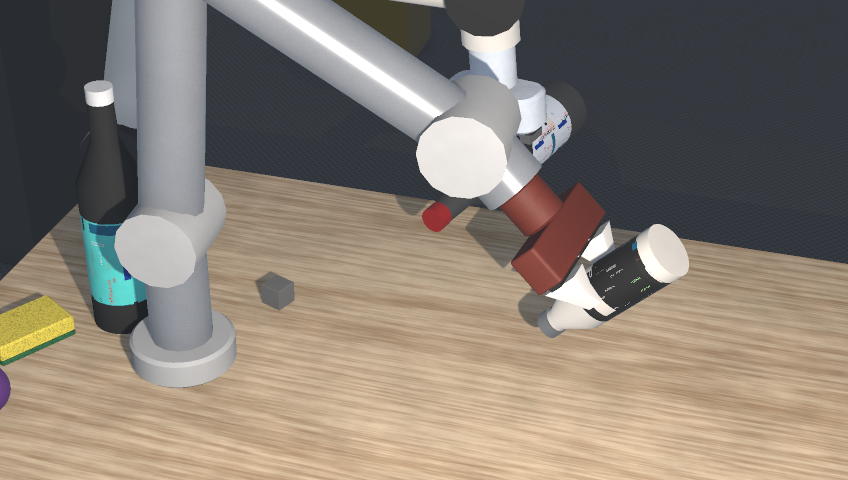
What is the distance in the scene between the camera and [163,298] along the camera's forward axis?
4.724 ft

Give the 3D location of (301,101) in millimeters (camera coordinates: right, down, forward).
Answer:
(-388, -439, 4226)

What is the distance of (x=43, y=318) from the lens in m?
1.540

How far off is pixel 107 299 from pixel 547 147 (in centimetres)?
56.0

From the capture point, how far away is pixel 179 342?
146.9 centimetres

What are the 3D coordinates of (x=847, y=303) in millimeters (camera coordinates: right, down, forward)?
(520, 78, 1636)

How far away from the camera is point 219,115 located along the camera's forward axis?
4134 millimetres

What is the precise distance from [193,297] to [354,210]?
0.407m

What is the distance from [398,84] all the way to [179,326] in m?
0.388

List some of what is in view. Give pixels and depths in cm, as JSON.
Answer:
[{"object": "sponge", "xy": [33, 328], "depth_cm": 152.3}]

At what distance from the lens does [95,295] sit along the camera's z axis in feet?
5.067

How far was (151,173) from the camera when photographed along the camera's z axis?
53.49 inches

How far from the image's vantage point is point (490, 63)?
1534mm

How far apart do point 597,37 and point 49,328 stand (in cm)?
343.0

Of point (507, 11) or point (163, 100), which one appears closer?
point (163, 100)

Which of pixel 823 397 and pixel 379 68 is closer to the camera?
pixel 379 68

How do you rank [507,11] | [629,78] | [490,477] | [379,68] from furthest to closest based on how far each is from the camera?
1. [629,78]
2. [507,11]
3. [490,477]
4. [379,68]

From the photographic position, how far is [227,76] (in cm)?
437.6
